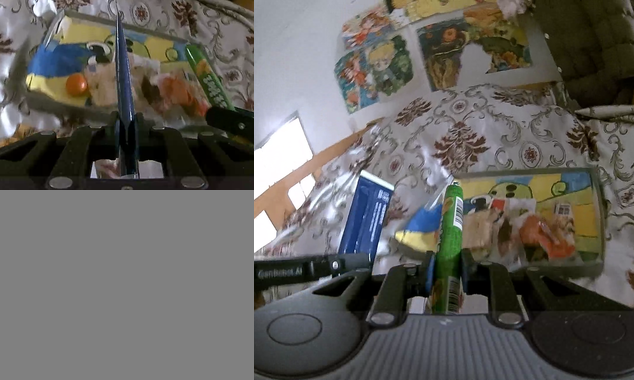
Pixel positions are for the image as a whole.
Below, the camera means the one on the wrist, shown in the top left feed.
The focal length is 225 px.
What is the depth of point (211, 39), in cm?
60.1
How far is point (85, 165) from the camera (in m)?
0.07
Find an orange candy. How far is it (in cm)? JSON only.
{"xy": [76, 85], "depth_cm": 34.7}
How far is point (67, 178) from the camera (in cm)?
6.0
